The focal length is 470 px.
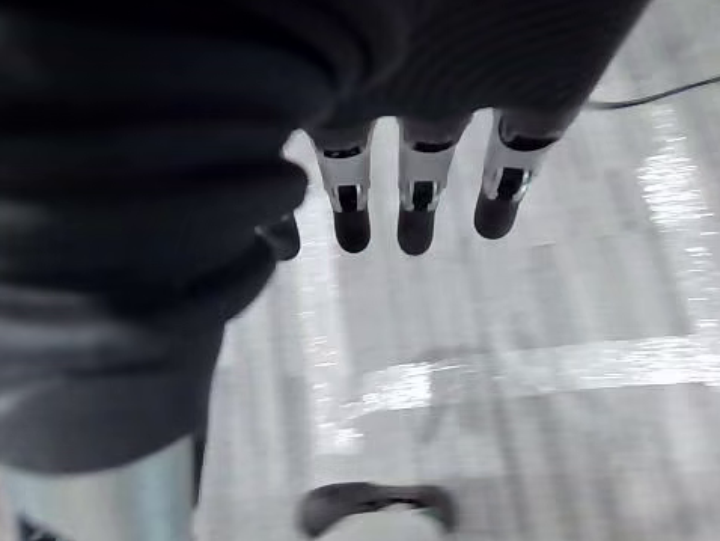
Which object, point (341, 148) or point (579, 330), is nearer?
point (341, 148)

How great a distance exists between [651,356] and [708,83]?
0.361 m

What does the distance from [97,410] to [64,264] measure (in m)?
0.021

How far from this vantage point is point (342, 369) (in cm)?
60.8

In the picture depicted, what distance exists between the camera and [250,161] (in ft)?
0.218

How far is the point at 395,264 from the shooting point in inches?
24.91

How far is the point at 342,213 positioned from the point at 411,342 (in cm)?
43.0

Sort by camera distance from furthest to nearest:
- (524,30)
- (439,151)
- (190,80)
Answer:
(439,151), (524,30), (190,80)

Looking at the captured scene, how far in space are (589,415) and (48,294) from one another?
0.613m

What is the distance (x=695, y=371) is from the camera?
55.8 centimetres

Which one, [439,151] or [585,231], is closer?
[439,151]

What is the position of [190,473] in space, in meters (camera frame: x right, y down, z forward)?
(-0.030, 0.036, 0.080)

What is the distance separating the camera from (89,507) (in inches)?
2.69

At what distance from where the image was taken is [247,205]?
6.8 centimetres

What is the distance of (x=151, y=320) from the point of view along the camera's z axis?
0.062 meters

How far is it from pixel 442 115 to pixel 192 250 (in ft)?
0.200

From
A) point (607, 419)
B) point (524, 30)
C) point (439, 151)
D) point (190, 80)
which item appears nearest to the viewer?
point (190, 80)

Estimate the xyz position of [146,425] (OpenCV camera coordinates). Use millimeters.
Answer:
(-31, 22, 66)

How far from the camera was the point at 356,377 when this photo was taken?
60.3 centimetres

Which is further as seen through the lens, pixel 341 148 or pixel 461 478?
pixel 461 478

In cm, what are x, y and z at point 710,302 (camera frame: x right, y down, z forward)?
(40.8, 3.8, 57.3)

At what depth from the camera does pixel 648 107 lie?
0.640 m

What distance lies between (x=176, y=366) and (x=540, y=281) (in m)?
0.593
